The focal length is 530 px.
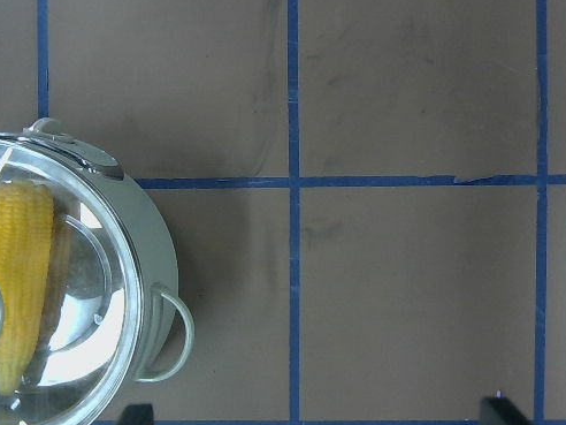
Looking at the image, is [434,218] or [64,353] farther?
[434,218]

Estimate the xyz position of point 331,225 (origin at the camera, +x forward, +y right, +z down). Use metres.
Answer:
(0.514, 0.047, 0.012)

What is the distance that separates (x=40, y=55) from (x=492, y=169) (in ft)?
1.47

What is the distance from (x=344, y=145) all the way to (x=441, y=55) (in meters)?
0.12

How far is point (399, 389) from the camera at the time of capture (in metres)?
0.52

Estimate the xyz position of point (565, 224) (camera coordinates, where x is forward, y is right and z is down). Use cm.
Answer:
(51.1, 27.0, 1.1)

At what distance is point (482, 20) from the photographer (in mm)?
505

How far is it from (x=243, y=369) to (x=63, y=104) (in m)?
0.31

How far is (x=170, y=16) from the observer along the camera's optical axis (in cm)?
50.7

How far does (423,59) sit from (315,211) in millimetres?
177

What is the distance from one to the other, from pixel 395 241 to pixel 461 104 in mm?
145

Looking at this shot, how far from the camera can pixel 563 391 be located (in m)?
0.52

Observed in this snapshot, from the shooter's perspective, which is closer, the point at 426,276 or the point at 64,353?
the point at 64,353

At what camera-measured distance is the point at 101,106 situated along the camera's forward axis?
1.678 feet

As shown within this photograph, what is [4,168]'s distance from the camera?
39.9 cm

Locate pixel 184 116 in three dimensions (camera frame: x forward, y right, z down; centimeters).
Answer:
(51.1, -9.5, -9.2)

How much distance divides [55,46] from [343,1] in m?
0.28

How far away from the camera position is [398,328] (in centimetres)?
51.7

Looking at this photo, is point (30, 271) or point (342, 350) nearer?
point (30, 271)

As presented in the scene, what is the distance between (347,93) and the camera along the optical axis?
20.03 inches

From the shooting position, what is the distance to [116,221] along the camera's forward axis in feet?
1.30
